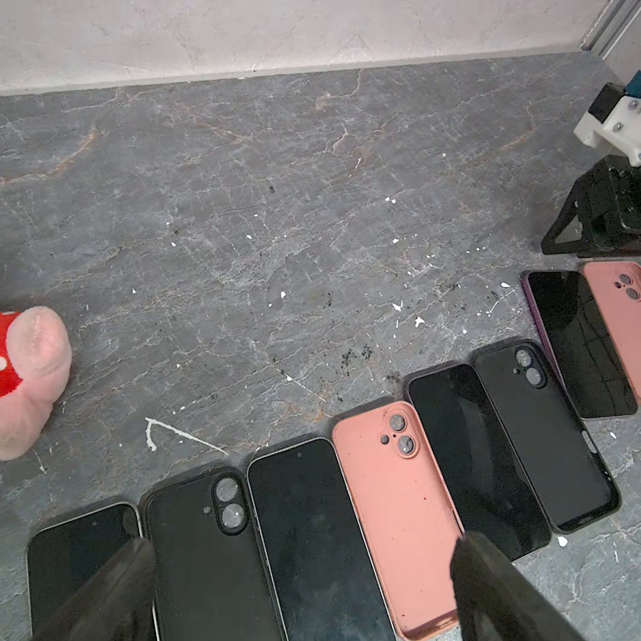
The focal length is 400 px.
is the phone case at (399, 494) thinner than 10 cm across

yes

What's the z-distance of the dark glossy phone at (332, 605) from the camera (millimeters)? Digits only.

274

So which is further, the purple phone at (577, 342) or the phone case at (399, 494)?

purple phone

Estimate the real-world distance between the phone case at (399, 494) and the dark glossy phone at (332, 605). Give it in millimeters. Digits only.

88

